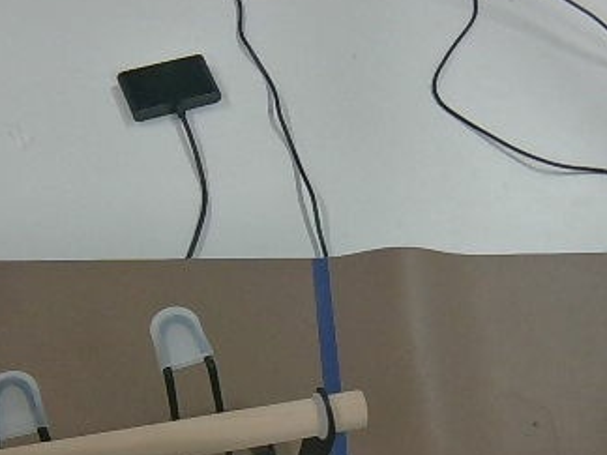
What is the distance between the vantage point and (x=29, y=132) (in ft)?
2.274

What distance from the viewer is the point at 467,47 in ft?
2.616

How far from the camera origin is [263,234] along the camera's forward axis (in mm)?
670

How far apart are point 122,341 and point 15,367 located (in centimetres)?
5.9

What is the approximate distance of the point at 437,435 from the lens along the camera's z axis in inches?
19.17

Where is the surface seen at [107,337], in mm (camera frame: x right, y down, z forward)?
(-112, 64, 501)

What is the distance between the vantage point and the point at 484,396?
502mm

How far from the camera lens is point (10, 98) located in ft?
2.324

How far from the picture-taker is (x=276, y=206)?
68.5 centimetres

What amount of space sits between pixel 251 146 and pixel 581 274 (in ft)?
0.942

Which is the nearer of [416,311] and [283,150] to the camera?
[416,311]

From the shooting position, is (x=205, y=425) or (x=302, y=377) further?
(x=302, y=377)

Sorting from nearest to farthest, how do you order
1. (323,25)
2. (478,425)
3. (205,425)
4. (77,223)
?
(205,425) → (478,425) → (77,223) → (323,25)

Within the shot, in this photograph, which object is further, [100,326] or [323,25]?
[323,25]

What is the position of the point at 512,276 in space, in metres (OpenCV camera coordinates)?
(0.133, 0.031, 0.548)

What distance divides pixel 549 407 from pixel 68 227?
36.8cm

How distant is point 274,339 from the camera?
20.06 inches

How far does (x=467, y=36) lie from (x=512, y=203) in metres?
0.178

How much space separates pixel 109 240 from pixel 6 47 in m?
0.201

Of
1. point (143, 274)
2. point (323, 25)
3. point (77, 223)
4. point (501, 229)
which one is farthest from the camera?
point (323, 25)

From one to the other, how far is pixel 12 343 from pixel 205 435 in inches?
9.53

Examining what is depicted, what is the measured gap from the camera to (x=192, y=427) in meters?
0.291

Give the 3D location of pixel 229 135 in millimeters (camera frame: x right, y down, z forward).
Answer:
(-59, -73, 717)
